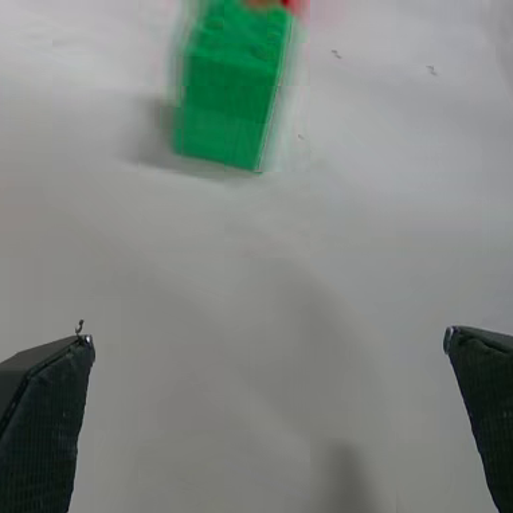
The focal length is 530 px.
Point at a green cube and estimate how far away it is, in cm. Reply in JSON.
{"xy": [232, 81], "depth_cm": 16.8}
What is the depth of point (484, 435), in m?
0.089
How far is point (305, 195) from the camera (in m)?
0.190
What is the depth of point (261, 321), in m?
0.153
